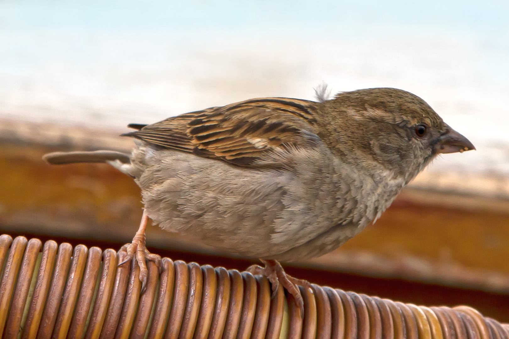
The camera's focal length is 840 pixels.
[request] need width of the bird
[reply] 7.0 centimeters
[request] So how far away from us is the bird in this picture?
[reply] 26.3 centimeters
[request] The bird — how long is it?
[reply] 14.0 centimeters
